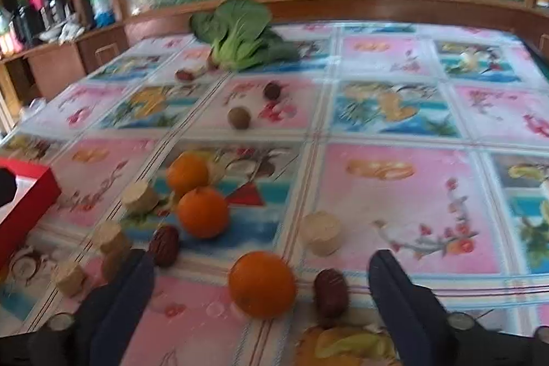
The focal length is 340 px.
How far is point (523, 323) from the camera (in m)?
0.122
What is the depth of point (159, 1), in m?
1.316
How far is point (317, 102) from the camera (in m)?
0.344
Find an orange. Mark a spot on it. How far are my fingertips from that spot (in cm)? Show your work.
Where the fingertips would meet: pixel (264, 255), depth ≈ 12.9 cm
Orange: pixel (260, 277), depth ≈ 15.0 cm
Ahead = object depth - fingertip depth = 15.0 - 12.9 = 2.1 cm
Right of the fingertips ≈ -0.2 cm
Down from the fingertips ≈ 1.7 cm
Distance = √(ahead² + right² + down²) = √(2.1² + (-0.2)² + 1.7²) = 2.7 cm
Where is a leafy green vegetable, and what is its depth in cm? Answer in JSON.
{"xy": [239, 34], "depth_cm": 42.8}
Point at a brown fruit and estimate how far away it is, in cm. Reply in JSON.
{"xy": [163, 247], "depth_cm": 19.3}
